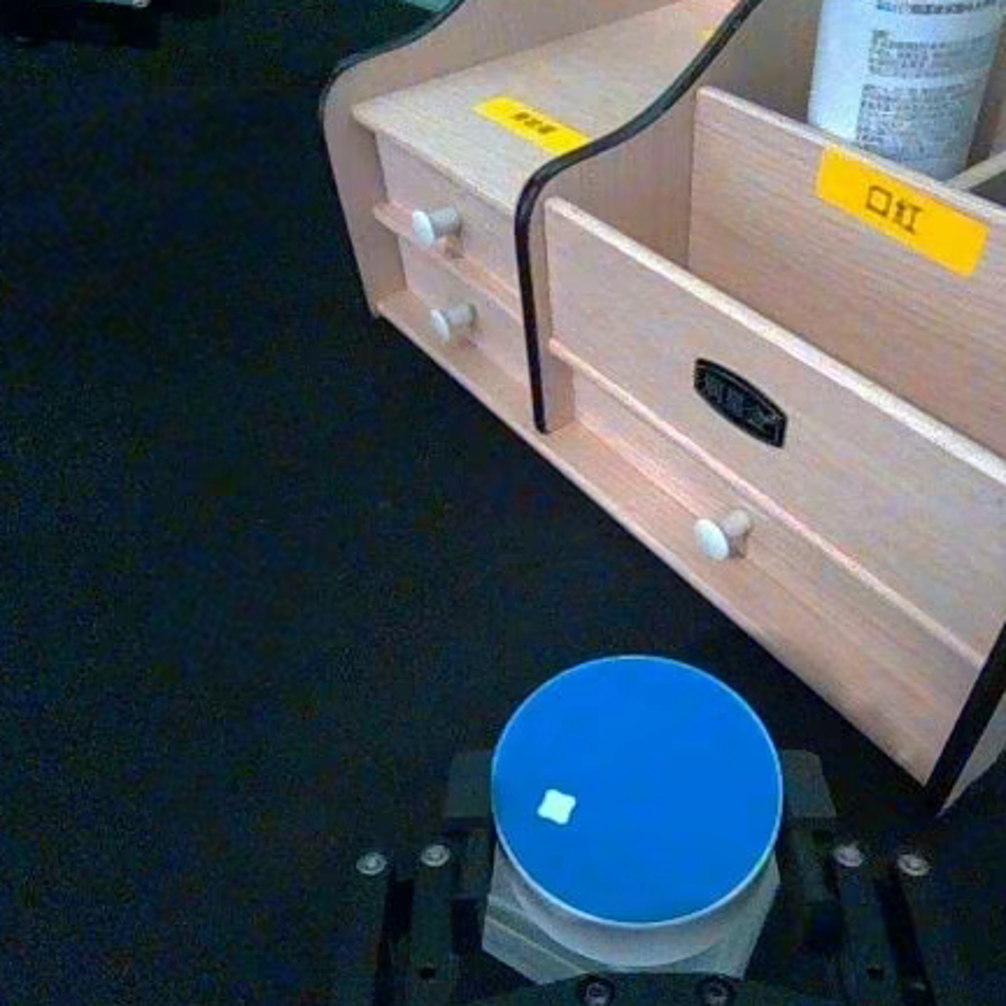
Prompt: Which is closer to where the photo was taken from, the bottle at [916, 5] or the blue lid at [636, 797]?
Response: blue lid

